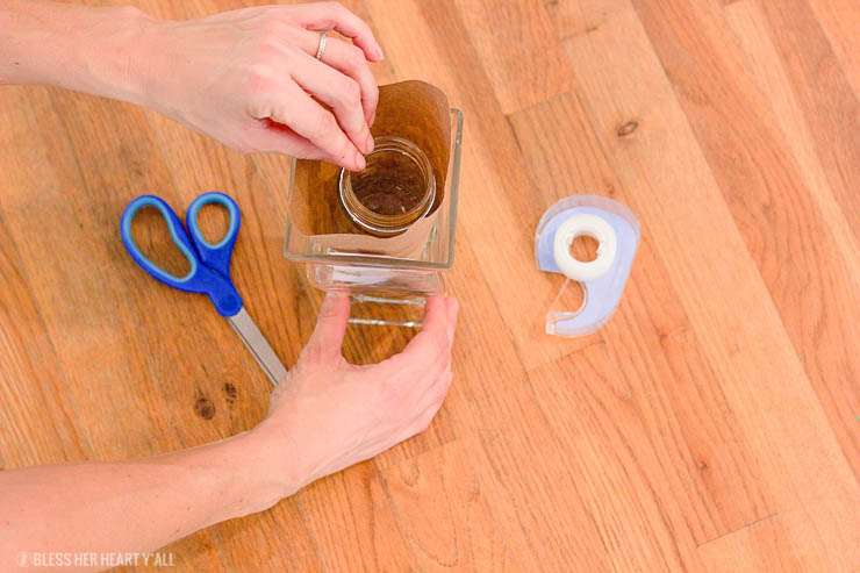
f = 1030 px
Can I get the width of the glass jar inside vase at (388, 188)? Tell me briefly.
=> I'd put it at 2.2 inches.
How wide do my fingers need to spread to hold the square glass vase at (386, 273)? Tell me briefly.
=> It's about 3.7 inches across.
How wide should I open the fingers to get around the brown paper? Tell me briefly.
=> Looks like 4.3 inches.
